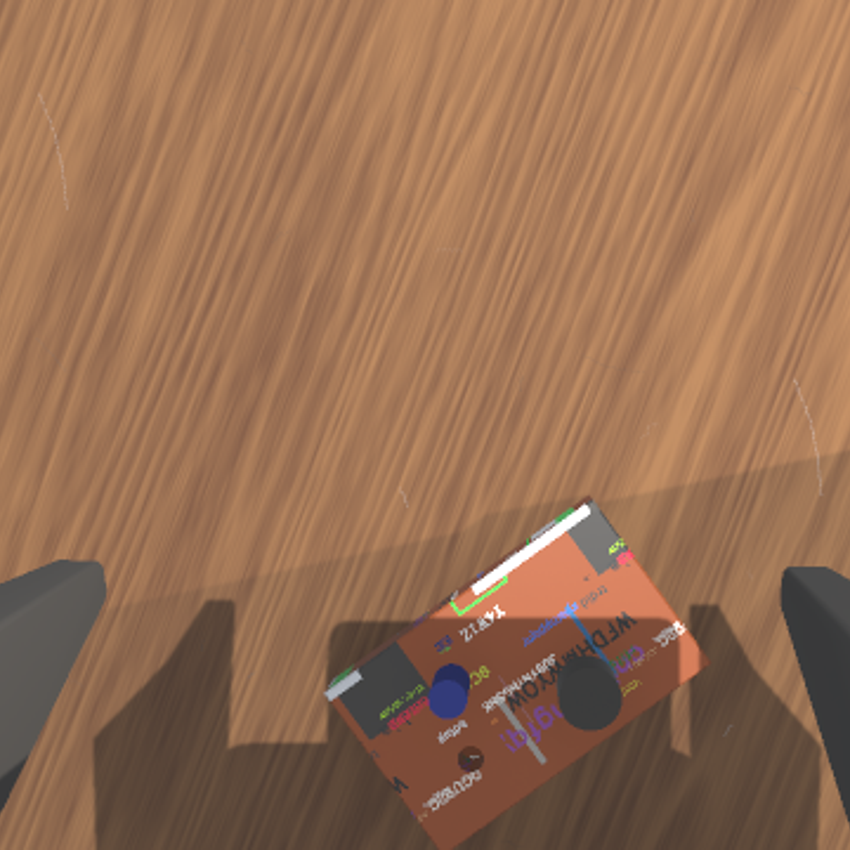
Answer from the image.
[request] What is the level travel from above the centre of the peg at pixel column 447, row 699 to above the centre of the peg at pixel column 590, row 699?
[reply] 0.03m
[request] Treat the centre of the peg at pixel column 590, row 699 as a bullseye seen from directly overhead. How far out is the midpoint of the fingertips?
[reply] 0.04m
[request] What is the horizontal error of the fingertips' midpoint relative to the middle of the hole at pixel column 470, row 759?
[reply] 0.05m
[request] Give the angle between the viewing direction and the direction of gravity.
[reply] 6 degrees
